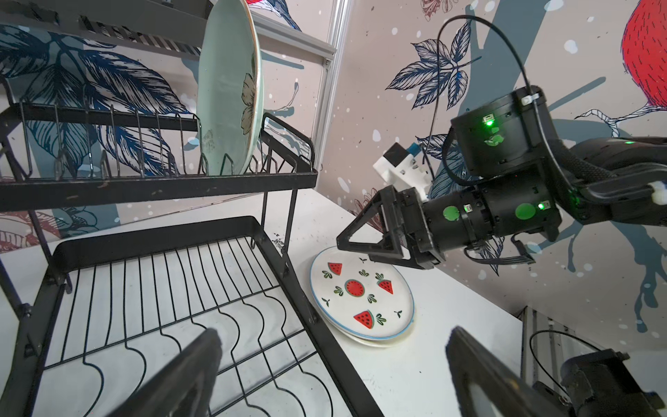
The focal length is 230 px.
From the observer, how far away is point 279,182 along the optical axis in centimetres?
25.1

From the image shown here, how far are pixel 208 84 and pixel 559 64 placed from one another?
0.599 meters

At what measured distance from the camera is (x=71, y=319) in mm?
295

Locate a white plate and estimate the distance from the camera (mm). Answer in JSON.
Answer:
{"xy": [375, 343], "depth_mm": 375}

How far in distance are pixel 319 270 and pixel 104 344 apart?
0.308 metres

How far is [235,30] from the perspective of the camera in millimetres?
249

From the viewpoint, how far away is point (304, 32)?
661mm

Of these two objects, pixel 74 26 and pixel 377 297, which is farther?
pixel 377 297

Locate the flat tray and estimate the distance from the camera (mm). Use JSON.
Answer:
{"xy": [162, 288], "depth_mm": 362}

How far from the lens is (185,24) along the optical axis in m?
0.335

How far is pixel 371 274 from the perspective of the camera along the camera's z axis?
1.627 feet

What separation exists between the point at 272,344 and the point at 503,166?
35.3 centimetres

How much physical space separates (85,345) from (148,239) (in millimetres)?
159

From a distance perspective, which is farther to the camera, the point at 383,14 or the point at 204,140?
the point at 383,14

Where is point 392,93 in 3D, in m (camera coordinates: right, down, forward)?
(0.165, -0.283, 0.646)

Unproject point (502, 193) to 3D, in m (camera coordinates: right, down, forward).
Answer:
(0.161, -0.009, 0.222)

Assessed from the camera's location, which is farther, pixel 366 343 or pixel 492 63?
pixel 492 63

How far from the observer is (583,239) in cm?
46.4

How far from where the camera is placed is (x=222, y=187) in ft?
0.721
